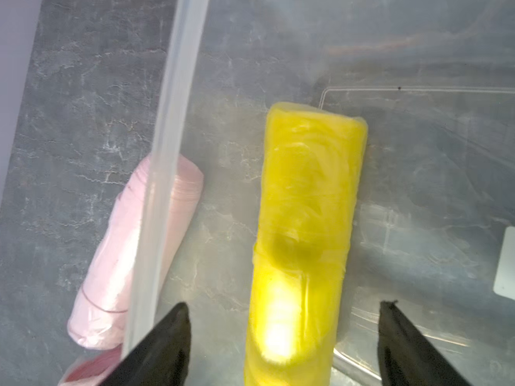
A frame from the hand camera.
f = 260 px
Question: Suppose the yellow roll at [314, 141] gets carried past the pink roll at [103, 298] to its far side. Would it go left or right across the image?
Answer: left

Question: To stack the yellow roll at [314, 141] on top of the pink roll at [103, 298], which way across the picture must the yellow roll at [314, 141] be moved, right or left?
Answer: left

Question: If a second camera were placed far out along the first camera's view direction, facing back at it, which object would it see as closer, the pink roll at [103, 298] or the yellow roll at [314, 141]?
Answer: the pink roll

